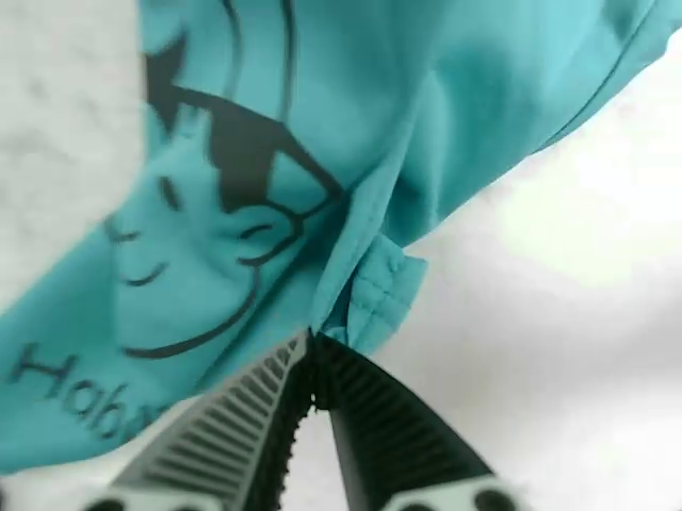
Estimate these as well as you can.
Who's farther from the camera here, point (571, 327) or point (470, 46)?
Between point (571, 327) and point (470, 46), the more distant from the lens is point (571, 327).
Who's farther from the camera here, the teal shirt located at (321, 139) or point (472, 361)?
Between the teal shirt located at (321, 139) and point (472, 361), the more distant from the lens is point (472, 361).
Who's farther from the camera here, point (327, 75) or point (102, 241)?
Between point (327, 75) and point (102, 241), the more distant from the lens is point (102, 241).
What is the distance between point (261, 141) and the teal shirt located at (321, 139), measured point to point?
The distance from point (261, 141) to the teal shirt located at (321, 139) is 18 millimetres.
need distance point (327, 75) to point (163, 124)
The actual distance between point (327, 75) and point (163, 124) is close to 55 millimetres.
